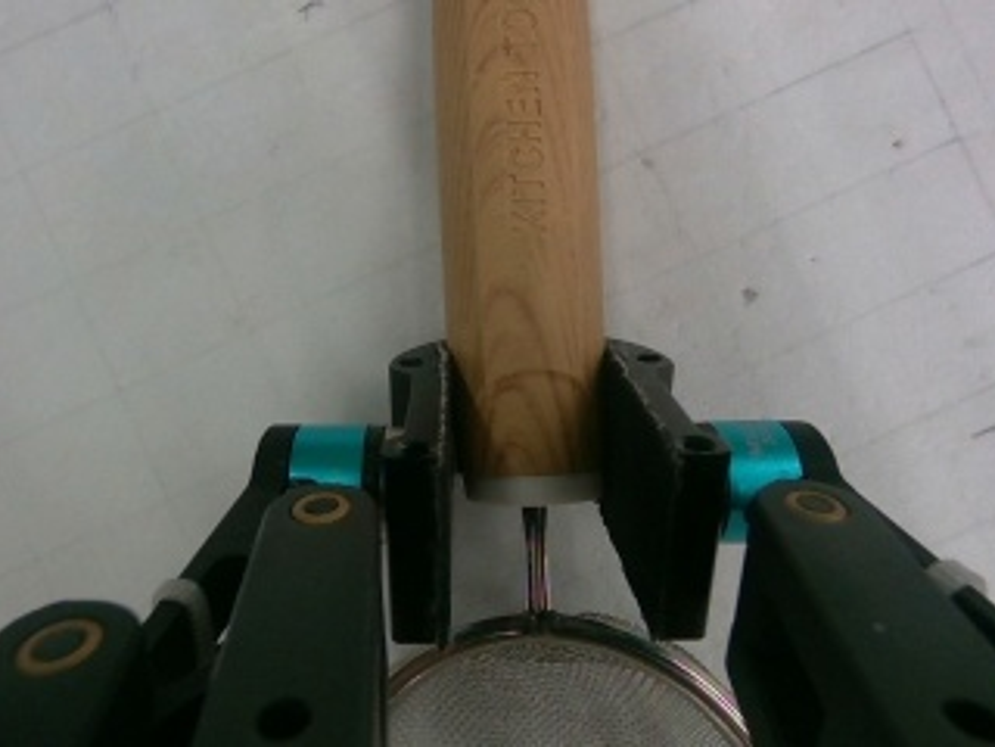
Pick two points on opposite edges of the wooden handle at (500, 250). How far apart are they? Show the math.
Actual size ~ 2.0 cm
Edges: (446, 253), (598, 247)
Size in the image = sqrt((598 - 446)**2 + (253 - 247)**2) = 152 px
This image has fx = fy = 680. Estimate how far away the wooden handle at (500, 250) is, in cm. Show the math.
Distance from the camera = focal length * actual size / size in the image = 680 * 2.0 / 152 = 8.9 cm
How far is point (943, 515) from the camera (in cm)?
10.8
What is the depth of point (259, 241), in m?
0.11
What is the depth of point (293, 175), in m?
0.11
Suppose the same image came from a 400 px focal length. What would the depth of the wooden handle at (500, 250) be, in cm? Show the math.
Distance from the camera = focal length * actual size / size in the image = 400 * 2.0 / 152 = 5.3 cm
